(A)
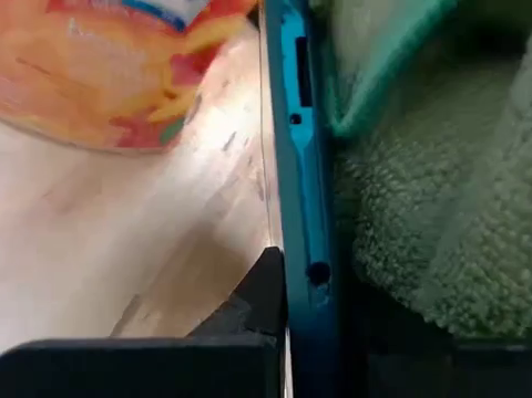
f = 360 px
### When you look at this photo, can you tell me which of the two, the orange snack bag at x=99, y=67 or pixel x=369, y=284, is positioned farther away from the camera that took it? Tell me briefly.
The farther one is the orange snack bag at x=99, y=67.

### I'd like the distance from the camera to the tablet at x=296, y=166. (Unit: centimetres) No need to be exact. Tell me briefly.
Roughly 7 cm from the viewpoint.

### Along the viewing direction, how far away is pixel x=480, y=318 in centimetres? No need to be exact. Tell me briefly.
It's 6 cm away.

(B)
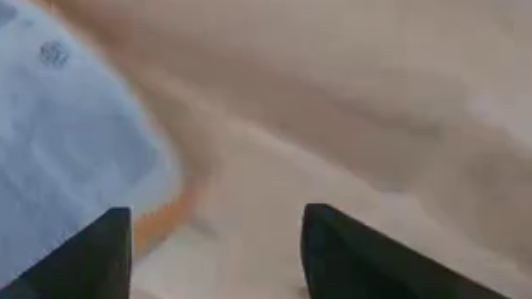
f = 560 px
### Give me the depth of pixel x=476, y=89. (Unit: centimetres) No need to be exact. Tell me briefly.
That's 18 cm.

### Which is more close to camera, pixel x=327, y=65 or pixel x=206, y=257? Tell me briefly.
Pixel x=327, y=65 is closer.

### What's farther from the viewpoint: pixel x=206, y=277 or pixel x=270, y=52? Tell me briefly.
Pixel x=206, y=277 is more distant.

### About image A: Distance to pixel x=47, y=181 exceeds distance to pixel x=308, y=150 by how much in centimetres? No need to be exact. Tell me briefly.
Around 12 cm deeper.

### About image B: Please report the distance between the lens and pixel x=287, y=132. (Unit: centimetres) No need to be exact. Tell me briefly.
Roughly 19 cm from the viewpoint.

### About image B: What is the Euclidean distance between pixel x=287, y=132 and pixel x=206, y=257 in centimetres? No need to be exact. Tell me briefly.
Looks like 6 cm.

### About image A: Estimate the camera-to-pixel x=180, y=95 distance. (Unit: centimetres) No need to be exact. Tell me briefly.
22 cm, roughly.

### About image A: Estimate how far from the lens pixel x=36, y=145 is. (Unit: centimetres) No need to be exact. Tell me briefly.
21 cm or so.

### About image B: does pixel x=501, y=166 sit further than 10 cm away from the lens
Yes.

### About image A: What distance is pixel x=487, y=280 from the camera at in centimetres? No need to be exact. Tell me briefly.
Close to 6 cm.

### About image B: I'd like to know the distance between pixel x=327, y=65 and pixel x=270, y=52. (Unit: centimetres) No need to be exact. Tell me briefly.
I get 2 cm.

